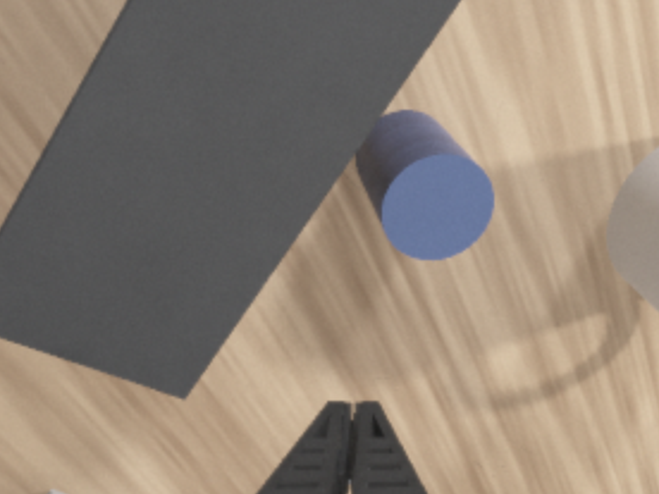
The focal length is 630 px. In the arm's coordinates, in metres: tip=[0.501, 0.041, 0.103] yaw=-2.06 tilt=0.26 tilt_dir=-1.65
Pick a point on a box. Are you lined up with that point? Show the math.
Box: at (220, 101)
Where the gripper would land: (298, 179)
Offset right in the picture ≈ -0.018 m
Offset up in the picture ≈ 0.051 m
Picture right, in the arm's axes = (cos(yaw), sin(yaw)) = (cos(-2.06), sin(-2.06)) = (-0.470, -0.883)
Picture up, in the arm's axes = (-sin(yaw), cos(yaw)) = (0.883, -0.470)
Move = offset right × picture right + offset up × picture up = -0.018 × (-0.470, -0.883) + 0.051 × (0.883, -0.470) = (0.053, -0.008) m
Goal = tip + move = (0.501, 0.041) + (0.053, -0.008) = (0.554, 0.033) m
Distance to move = √(0.053² + (-0.008)²) = 0.054 m
Lined up (within 0.02 m)? 0.054 ≥ 0.02, so no
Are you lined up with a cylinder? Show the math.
Cylinder: at (423, 187)
Where the gripper would land: (298, 179)
Offset right in the picture ≈ 0.033 m
Offset up in the picture ≈ 0.012 m
Picture right, in the arm's axes = (cos(yaw), sin(yaw)) = (cos(-2.06), sin(-2.06)) = (-0.470, -0.883)
Picture up, in the arm's axes = (-sin(yaw), cos(yaw)) = (0.883, -0.470)
Move = offset right × picture right + offset up × picture up = 0.033 × (-0.470, -0.883) + 0.012 × (0.883, -0.470) = (-0.005, -0.035) m
Goal = tip + move = (0.501, 0.041) + (-0.005, -0.035) = (0.496, 0.006) m
Distance to move = √((-0.005)² + (-0.035)²) = 0.035 m
Lined up (within 0.02 m)? 0.035 ≥ 0.02, so no
